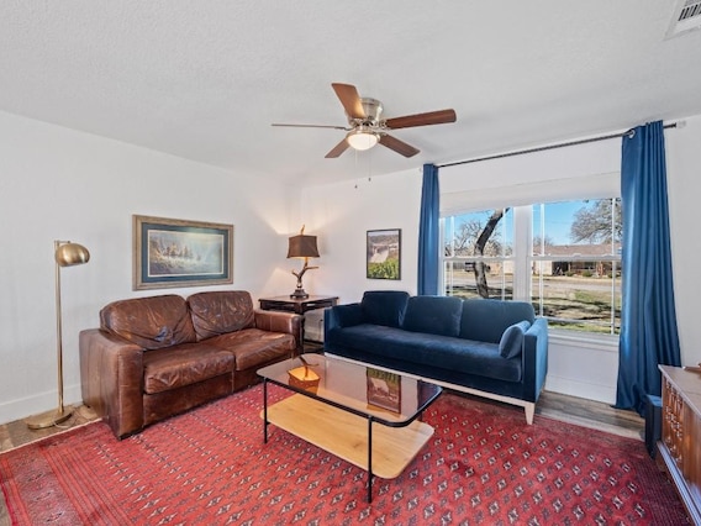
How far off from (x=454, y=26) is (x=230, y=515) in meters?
2.68

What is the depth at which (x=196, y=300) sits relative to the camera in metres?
3.55

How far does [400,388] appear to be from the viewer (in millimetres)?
2255

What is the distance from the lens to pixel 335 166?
404cm

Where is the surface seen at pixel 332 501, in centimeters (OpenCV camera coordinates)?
(-10, 126, 174)

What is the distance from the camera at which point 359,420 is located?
2.26 metres

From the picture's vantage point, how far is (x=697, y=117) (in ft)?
8.90

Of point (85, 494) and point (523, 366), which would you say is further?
point (523, 366)

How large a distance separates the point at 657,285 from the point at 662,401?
3.56 ft

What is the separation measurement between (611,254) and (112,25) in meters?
4.12

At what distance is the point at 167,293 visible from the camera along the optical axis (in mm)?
3600

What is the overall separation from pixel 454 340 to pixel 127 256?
11.0 ft

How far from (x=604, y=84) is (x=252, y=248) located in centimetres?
388

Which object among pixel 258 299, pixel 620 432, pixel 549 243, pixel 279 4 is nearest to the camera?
pixel 279 4

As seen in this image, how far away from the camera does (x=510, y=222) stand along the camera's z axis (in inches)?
145

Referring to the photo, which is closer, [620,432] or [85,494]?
[85,494]

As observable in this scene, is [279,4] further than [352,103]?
No

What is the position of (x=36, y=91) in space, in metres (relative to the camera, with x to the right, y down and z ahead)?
(-2.18, -1.18, 2.24)

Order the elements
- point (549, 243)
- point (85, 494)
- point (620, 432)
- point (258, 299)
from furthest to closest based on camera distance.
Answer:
point (258, 299), point (549, 243), point (620, 432), point (85, 494)

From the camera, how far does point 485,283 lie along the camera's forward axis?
3.86 meters

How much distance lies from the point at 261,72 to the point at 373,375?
220 centimetres

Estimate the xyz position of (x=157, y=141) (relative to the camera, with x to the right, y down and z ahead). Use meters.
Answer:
(-1.88, -1.18, 3.17)

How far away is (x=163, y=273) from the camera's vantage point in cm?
354
